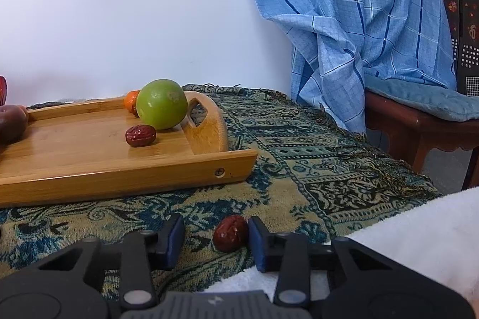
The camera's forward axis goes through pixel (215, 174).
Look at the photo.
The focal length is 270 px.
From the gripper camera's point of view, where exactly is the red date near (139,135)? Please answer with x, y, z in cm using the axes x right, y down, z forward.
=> (-7.6, -2.2, 25.7)
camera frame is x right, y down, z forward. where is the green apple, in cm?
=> (-5.9, -6.0, 27.7)
